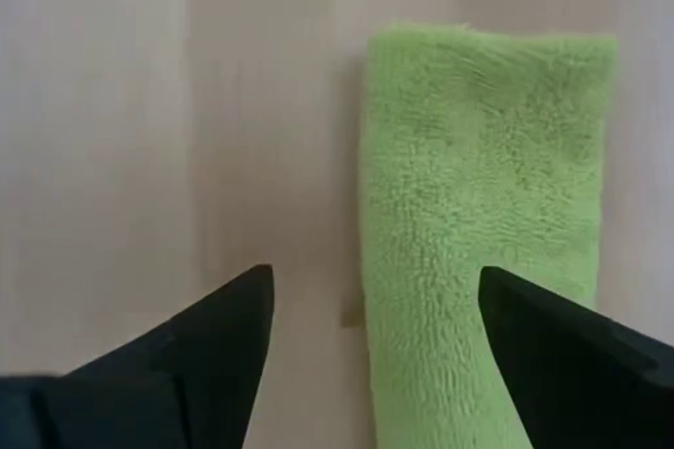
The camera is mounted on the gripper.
Q1. Across and up/down, how far is the green towel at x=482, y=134 from where the TCP is pointing?
A: right 0.038 meters, down 0.028 meters
B: left 0.038 meters, up 0.028 meters
C: right 0.038 meters, up 0.028 meters
D: left 0.038 meters, down 0.028 meters
A1. C

Q2. Quick check: fingertips to the green towel, along the approach axis, how far?
A: 0.055 meters
B: 0.034 meters
A2. A

